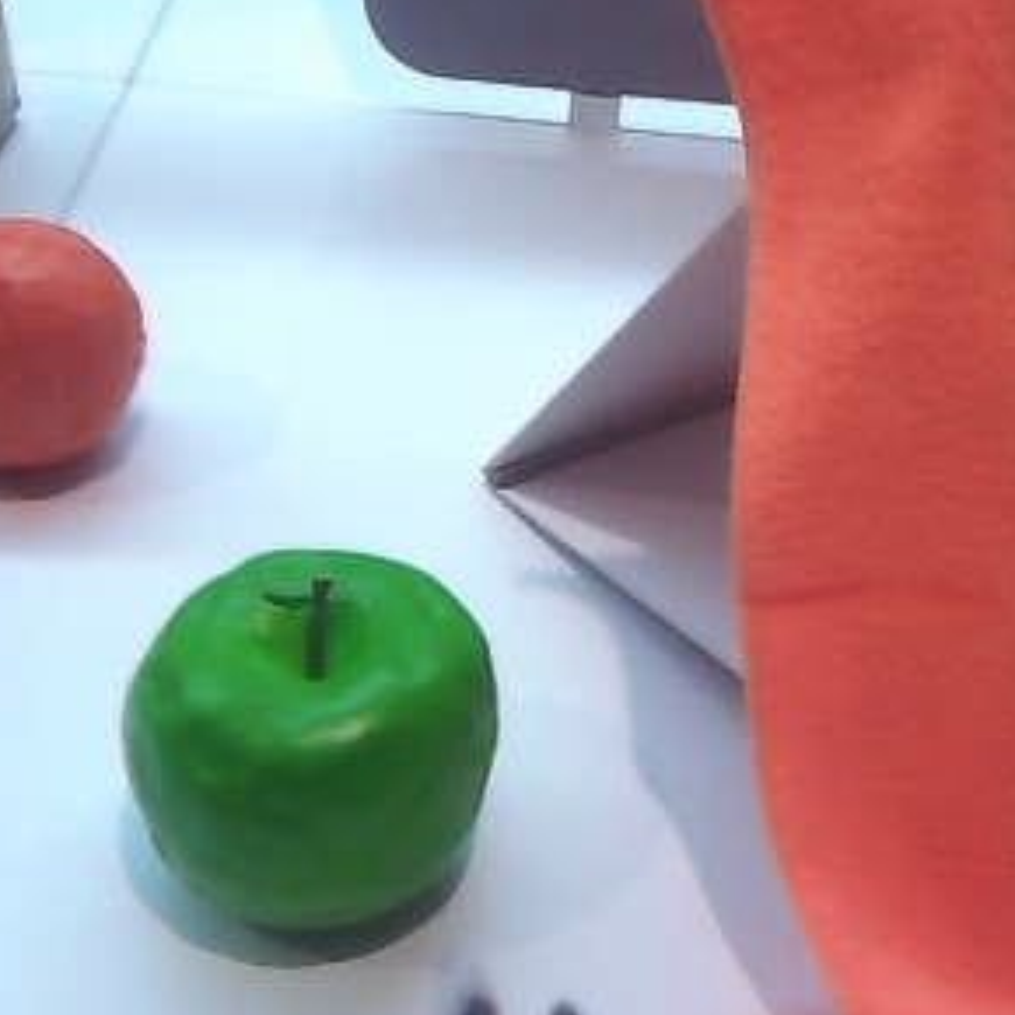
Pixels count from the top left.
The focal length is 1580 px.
Left or right: which way does the green apple travel to reach the reddish-orange ball in this shot? Return JSON. -> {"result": "left"}
To reach the green apple, which vertical direction in the picture must the reddish-orange ball travel? Return JSON. -> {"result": "down"}
Looking at the gripper camera image, is the green apple wider than 18 cm? Return JSON. -> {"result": false}
